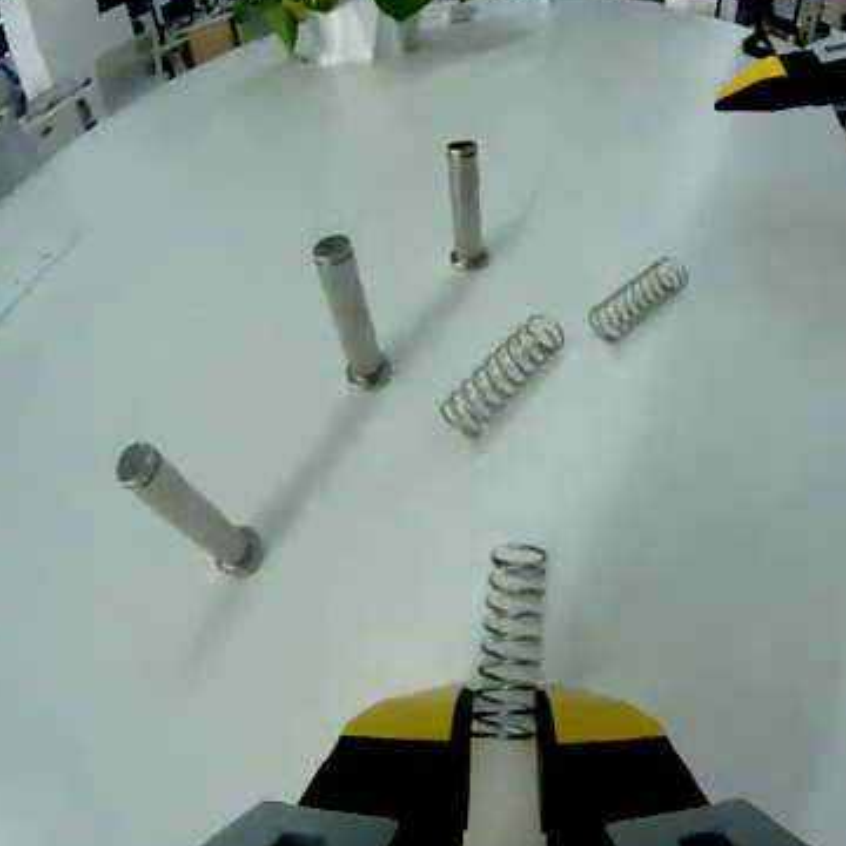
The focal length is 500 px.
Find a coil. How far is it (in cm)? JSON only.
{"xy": [508, 668], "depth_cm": 12.8}
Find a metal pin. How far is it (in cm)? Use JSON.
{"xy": [158, 485], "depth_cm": 9.5}
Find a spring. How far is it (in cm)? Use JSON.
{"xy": [478, 398], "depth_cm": 16.7}
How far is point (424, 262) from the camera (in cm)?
21.2
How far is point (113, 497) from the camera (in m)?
0.156
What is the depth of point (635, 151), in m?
0.277
